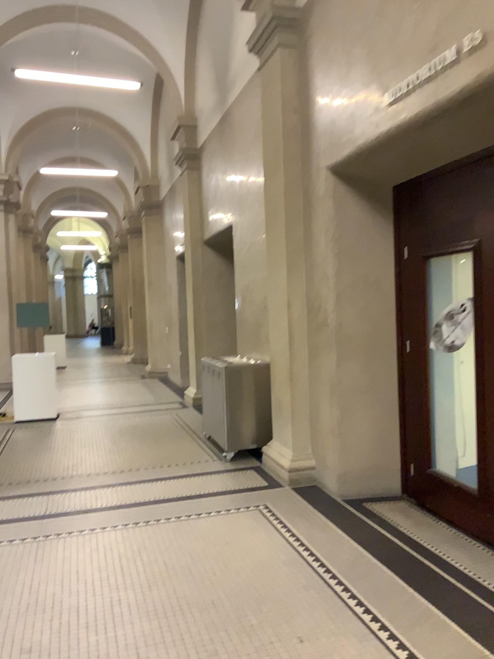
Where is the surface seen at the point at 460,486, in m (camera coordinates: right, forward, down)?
(1.53, 3.90, 1.17)

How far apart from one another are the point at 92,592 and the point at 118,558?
421mm

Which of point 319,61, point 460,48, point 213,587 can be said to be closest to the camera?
point 460,48

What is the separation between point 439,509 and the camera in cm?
404

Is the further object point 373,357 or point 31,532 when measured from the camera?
point 373,357

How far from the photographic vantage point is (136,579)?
330cm

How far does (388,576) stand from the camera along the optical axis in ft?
10.6

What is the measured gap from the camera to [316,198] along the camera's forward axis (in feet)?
15.1

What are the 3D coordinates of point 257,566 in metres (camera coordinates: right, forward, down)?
(0.07, 3.41, 1.51)

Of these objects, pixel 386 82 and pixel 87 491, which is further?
pixel 87 491

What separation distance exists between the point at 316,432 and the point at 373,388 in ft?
2.00

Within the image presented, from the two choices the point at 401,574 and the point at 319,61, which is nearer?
the point at 401,574

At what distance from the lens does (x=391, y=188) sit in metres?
4.53

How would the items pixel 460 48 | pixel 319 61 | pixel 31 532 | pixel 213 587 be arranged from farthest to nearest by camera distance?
pixel 319 61, pixel 31 532, pixel 213 587, pixel 460 48

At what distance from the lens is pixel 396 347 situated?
4430 mm

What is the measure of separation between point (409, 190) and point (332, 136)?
744 mm

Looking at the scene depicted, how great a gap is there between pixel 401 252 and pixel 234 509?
2.45 meters

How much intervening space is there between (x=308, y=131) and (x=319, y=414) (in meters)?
2.46

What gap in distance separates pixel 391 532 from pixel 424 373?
1225 mm

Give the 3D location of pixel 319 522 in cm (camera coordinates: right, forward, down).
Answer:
(54, 405, 148)

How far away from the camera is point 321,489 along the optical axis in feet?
15.4

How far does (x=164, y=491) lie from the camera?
4.73 meters

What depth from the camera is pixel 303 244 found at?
4.90m
